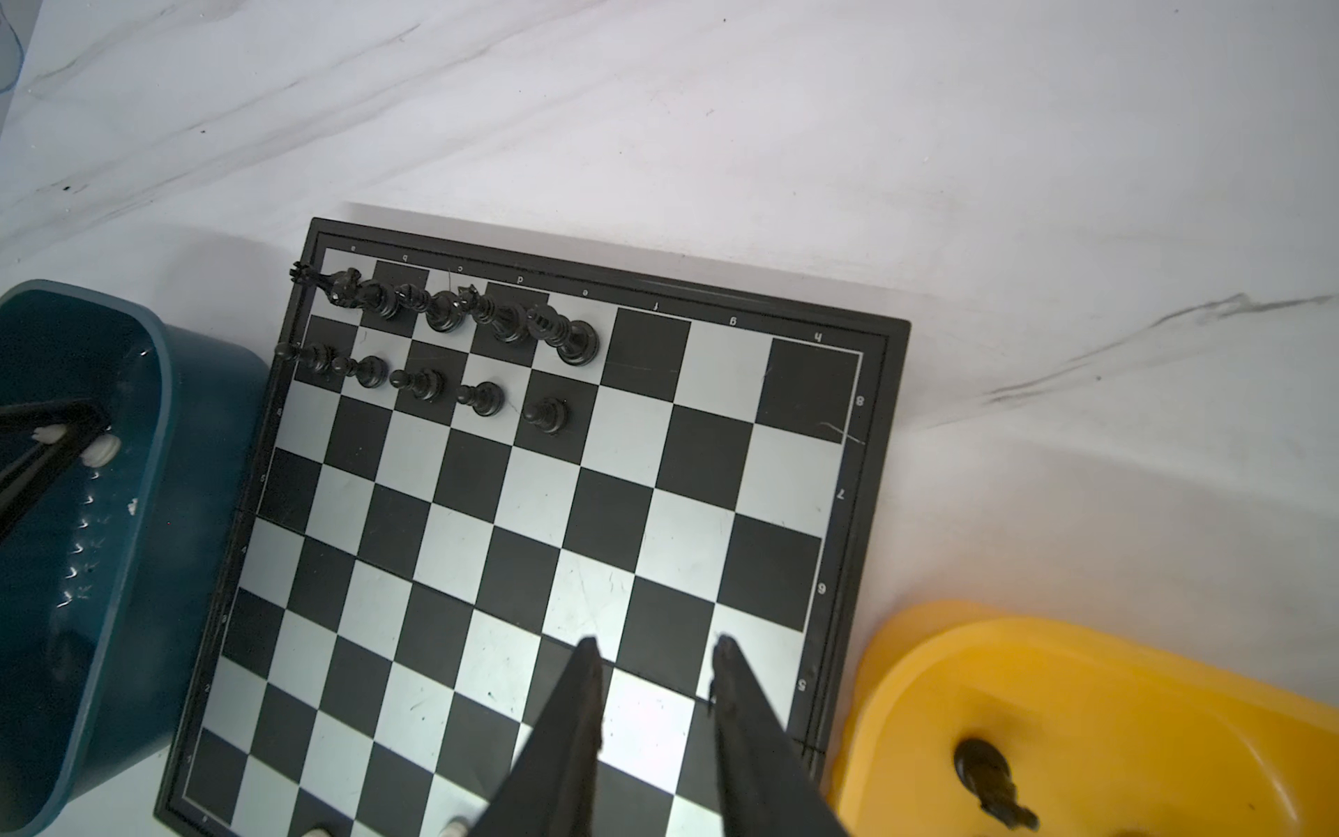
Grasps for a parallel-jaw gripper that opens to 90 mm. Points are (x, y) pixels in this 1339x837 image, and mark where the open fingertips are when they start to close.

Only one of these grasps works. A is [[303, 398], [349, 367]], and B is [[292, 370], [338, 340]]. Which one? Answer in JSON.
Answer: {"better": "B", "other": "misses"}

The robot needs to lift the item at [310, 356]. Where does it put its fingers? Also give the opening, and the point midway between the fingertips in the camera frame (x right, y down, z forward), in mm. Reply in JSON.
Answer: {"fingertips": [[294, 371], [335, 341]], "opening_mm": 30, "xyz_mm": [-180, -20, 251]}

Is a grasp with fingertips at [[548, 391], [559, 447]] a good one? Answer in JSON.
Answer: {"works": true}

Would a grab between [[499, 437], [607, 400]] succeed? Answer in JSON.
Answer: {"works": true}

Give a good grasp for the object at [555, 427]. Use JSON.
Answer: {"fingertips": [[505, 425], [600, 403]]}

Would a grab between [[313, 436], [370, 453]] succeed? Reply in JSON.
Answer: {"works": false, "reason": "misses"}

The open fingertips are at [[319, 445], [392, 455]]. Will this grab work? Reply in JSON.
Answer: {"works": false, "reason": "misses"}

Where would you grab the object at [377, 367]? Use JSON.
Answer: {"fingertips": [[342, 354], [403, 379]]}

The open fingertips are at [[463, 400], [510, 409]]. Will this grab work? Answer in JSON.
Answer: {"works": true}

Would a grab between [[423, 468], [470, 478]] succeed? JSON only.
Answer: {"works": false, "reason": "misses"}

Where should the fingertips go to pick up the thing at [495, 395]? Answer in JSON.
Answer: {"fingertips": [[453, 423], [524, 377]]}

